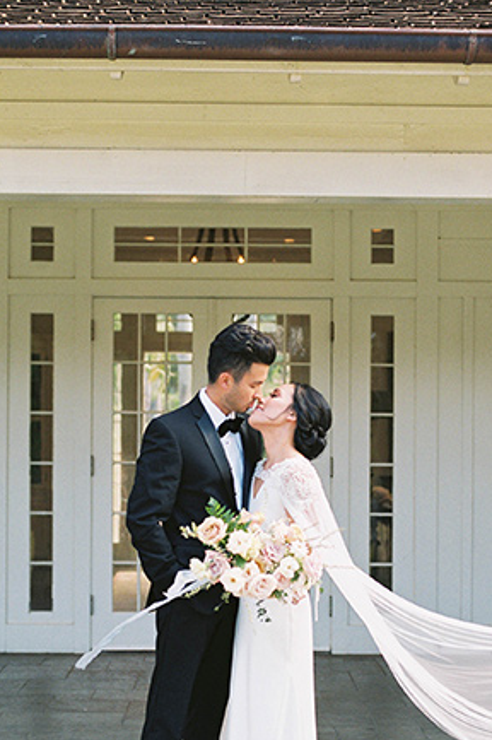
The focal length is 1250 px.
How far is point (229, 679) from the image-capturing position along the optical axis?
478 centimetres

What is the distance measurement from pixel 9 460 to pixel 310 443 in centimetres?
449

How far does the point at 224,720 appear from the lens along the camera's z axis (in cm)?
476

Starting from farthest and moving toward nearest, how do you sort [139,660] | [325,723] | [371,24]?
[139,660] → [325,723] → [371,24]

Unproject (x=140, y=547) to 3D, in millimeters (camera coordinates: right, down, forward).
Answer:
(-389, 658, 4613)

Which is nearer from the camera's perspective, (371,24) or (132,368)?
(371,24)

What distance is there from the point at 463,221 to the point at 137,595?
341 centimetres

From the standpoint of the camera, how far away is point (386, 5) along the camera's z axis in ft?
17.5

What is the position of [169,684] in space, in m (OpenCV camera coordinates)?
(-0.29, 1.18, 4.65)

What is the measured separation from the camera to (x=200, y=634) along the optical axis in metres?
4.69

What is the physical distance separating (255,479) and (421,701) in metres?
1.07

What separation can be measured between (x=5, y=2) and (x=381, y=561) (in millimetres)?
4744

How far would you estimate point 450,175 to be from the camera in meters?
5.82

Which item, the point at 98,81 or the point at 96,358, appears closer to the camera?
the point at 98,81

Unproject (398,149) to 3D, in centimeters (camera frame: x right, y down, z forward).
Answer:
(71, -101, 581)

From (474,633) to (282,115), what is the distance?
248cm

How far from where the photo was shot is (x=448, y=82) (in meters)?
5.74

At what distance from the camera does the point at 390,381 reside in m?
8.69

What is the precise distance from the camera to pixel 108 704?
283 inches

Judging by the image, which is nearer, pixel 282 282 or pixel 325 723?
pixel 325 723

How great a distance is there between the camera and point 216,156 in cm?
578

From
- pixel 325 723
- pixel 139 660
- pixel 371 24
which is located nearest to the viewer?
pixel 371 24

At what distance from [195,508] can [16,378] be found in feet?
13.7
